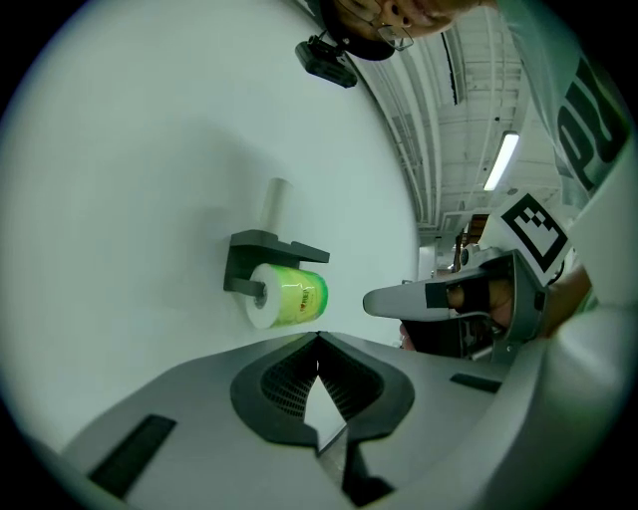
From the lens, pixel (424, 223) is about 293.2 centimeters away.
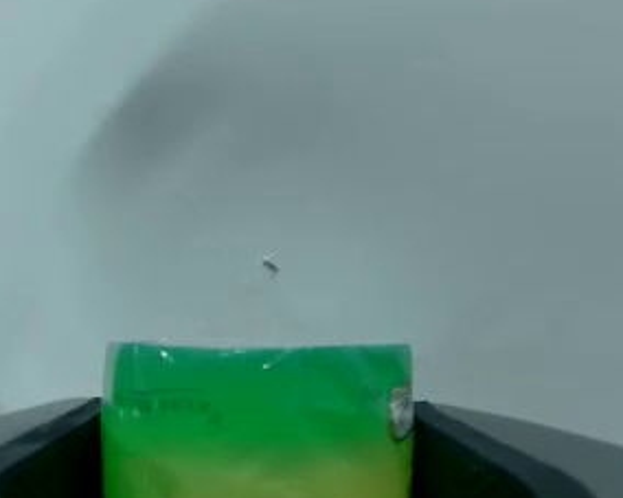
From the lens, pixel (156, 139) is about 20.1 centimeters away.
